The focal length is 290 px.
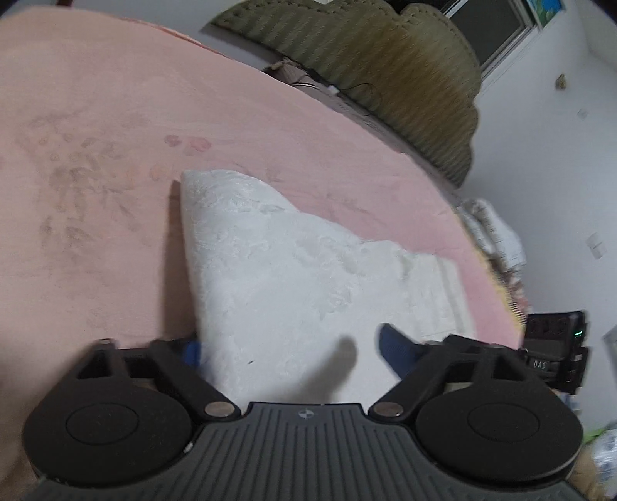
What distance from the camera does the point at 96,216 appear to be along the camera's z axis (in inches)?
5.57

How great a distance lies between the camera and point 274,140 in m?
0.370

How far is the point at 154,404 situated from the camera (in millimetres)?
58

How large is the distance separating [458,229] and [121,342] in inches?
34.97

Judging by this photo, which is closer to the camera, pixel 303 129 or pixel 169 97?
pixel 169 97

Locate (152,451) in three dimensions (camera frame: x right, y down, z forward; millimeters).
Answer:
(-32, 40, 44)

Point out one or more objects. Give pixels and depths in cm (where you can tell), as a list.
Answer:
- white pants (277, 269)
- pink bedspread (96, 135): 17.6 cm
- olive padded headboard (385, 77): 134.2 cm

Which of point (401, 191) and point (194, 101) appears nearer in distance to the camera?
point (194, 101)

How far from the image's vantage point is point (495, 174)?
2063 millimetres

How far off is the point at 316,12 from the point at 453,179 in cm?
178.7

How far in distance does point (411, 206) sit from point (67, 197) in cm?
58.9

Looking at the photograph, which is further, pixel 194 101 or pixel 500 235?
pixel 500 235

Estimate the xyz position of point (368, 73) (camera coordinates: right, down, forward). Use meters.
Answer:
(0.338, -1.015, 1.310)

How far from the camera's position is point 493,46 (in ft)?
4.161

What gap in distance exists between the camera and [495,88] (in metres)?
1.548

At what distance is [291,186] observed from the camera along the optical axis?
12.44 inches

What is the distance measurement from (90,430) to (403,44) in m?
1.758

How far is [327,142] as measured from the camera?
50.1 centimetres
